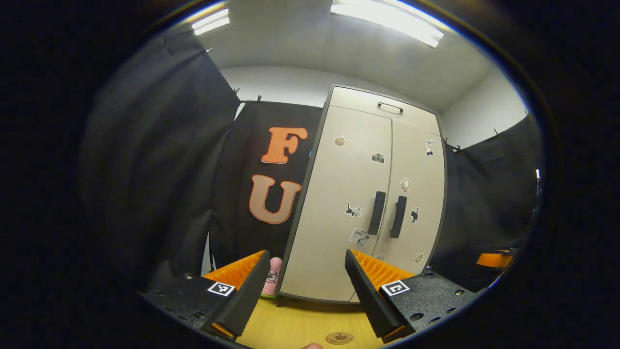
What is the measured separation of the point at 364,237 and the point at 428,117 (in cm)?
66.5

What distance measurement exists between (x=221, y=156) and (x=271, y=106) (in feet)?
1.919

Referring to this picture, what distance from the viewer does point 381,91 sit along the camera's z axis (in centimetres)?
144.1

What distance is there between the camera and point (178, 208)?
22.44 inches

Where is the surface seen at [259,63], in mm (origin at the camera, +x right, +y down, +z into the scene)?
(-670, -1758, 1487)

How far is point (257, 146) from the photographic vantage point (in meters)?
0.998

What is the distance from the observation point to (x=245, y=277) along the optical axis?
0.284 ft

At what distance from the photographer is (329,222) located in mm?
436

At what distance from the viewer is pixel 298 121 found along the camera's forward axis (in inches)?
40.98

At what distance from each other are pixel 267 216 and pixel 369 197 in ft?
2.285

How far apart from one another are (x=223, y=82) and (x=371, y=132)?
100.0 centimetres

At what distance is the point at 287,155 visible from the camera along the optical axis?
97.9 centimetres

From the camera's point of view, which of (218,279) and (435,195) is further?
(435,195)

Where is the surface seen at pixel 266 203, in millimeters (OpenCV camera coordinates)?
(-264, 189, 939)

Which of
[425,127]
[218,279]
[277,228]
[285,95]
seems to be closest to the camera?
[218,279]

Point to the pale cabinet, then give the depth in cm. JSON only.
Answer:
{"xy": [367, 193], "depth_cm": 44.7}

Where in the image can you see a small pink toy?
(274,277)

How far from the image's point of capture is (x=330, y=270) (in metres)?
0.394

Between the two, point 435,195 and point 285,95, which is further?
point 285,95
